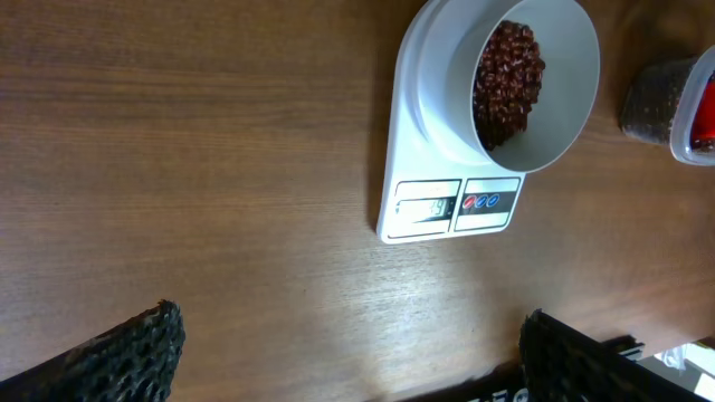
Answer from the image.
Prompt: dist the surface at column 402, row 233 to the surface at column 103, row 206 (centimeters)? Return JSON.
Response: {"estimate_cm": 23}

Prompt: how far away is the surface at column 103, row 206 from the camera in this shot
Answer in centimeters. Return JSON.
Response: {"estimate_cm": 24}

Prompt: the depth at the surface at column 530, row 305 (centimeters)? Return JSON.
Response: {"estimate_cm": 46}

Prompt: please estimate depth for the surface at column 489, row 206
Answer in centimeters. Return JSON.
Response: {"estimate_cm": 36}

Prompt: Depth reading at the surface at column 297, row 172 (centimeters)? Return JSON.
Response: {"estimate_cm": 29}

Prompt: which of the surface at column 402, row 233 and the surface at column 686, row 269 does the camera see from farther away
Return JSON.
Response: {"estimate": "surface at column 686, row 269"}

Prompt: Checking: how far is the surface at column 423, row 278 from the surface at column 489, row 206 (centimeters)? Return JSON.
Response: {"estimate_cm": 10}

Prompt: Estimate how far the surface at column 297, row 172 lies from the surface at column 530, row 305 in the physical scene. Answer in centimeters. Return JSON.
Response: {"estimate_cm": 36}

